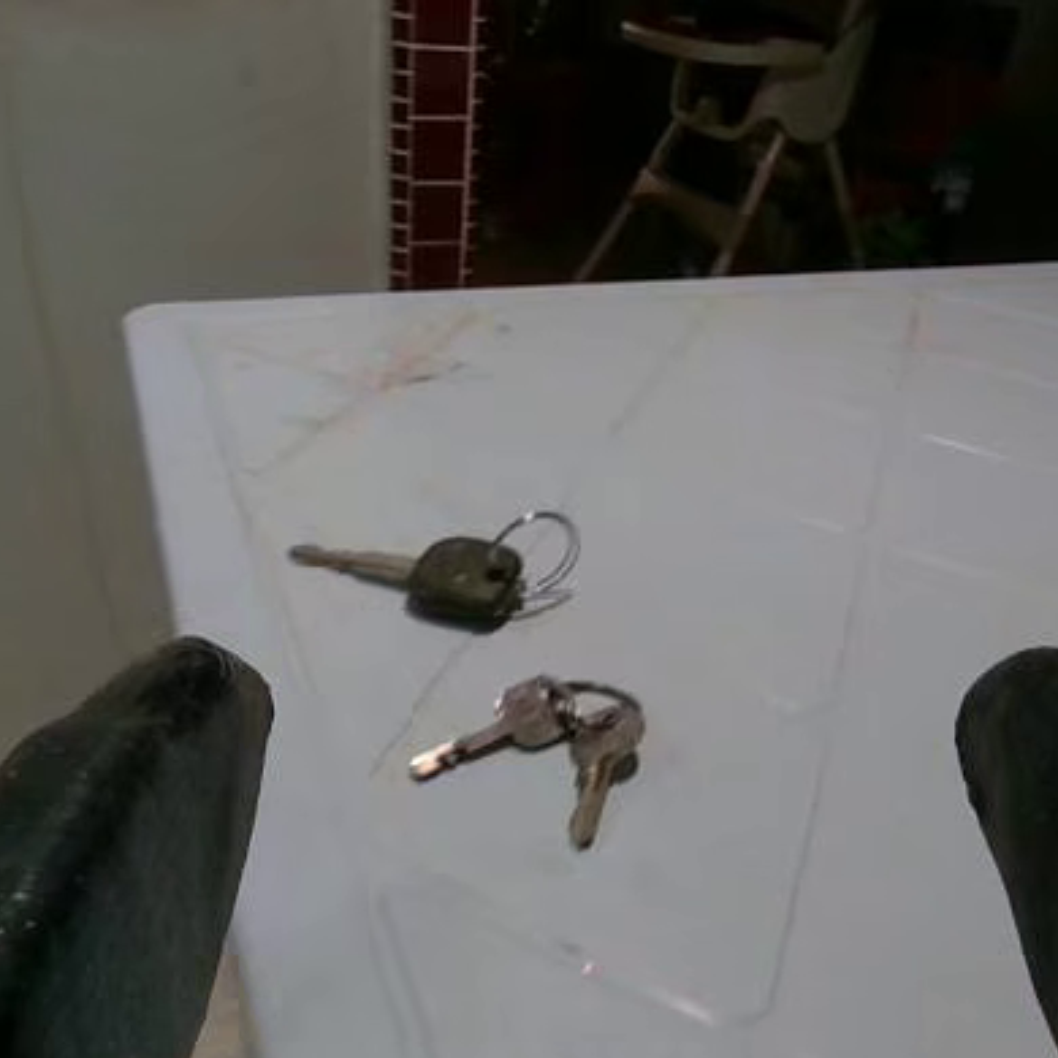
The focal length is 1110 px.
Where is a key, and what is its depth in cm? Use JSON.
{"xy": [533, 712], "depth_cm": 30.1}
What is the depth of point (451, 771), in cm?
28.7
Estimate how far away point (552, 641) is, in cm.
33.9
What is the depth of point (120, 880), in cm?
6.9
